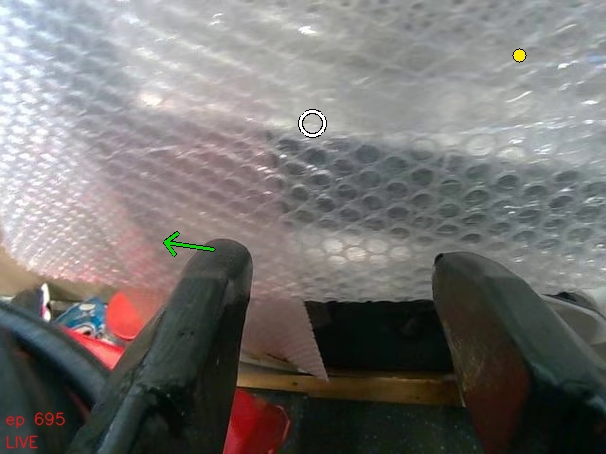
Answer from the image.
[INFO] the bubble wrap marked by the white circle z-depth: 0.116m
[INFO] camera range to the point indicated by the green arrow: 0.184m
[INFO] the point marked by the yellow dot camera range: 0.098m
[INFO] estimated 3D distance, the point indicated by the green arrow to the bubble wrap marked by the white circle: 0.105m
